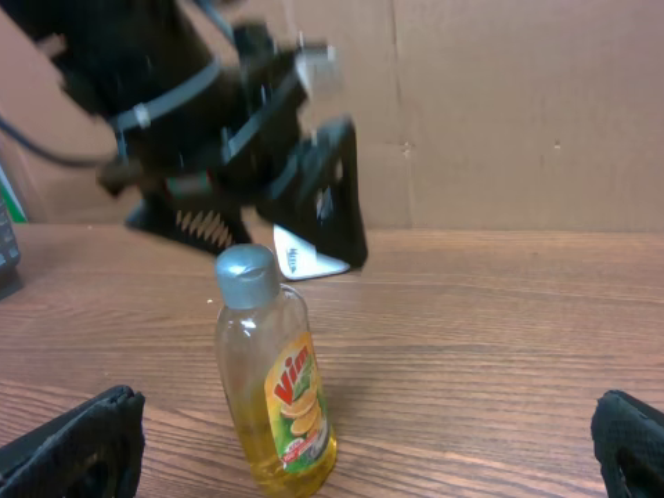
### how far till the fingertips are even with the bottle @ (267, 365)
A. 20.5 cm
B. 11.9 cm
B

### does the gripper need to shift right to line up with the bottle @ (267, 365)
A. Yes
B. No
B

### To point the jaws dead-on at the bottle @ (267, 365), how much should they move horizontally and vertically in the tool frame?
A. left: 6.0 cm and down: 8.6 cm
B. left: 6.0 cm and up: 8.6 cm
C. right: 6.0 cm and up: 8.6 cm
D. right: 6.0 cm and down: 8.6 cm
A

